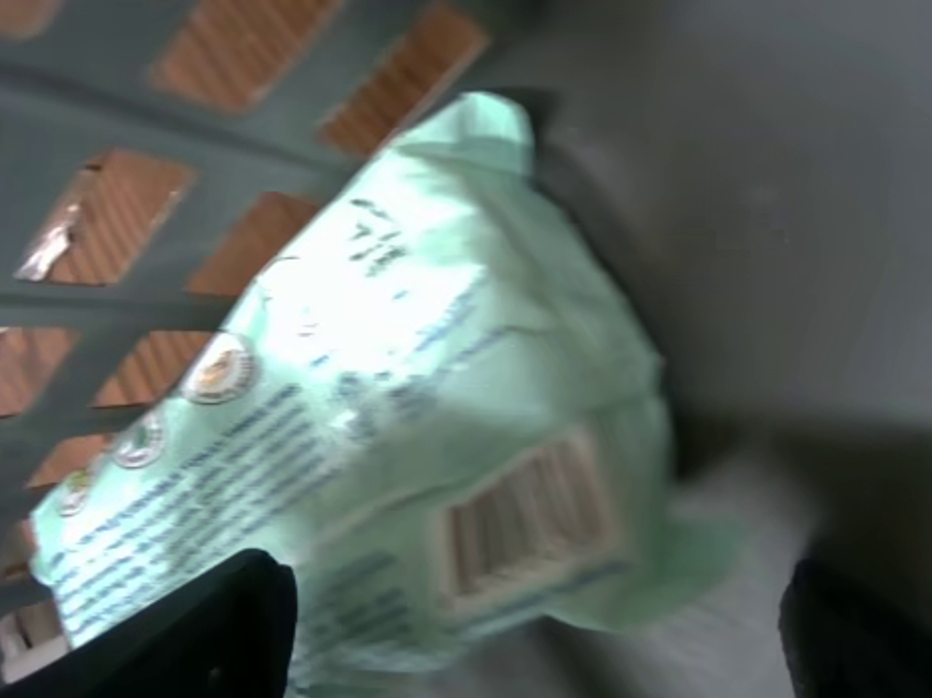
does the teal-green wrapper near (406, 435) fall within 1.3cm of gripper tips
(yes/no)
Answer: no
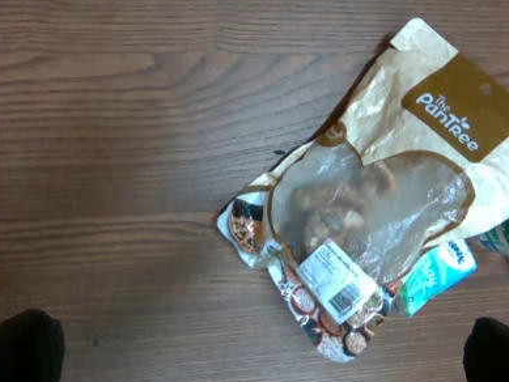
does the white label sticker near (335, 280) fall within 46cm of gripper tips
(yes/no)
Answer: yes
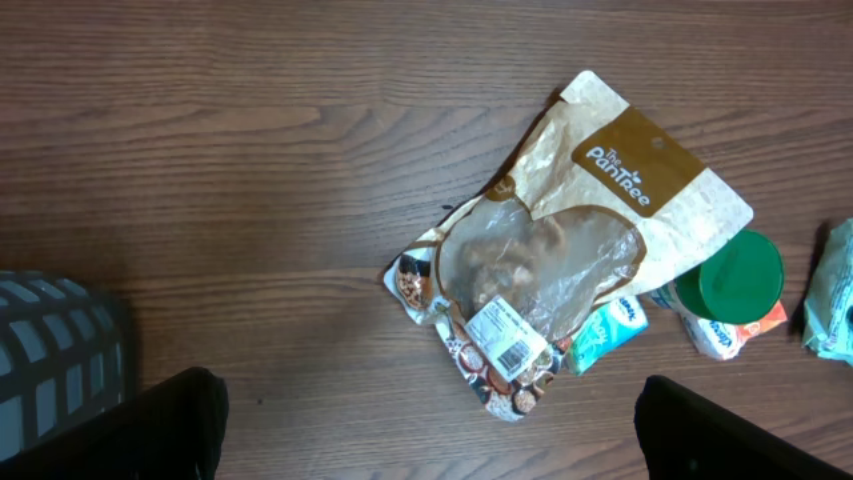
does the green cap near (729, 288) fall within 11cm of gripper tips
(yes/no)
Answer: no
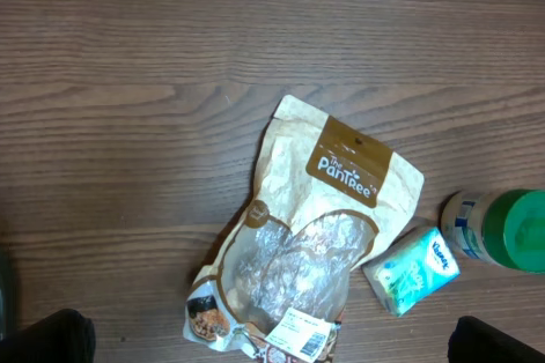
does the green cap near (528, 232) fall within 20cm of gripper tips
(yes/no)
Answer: no
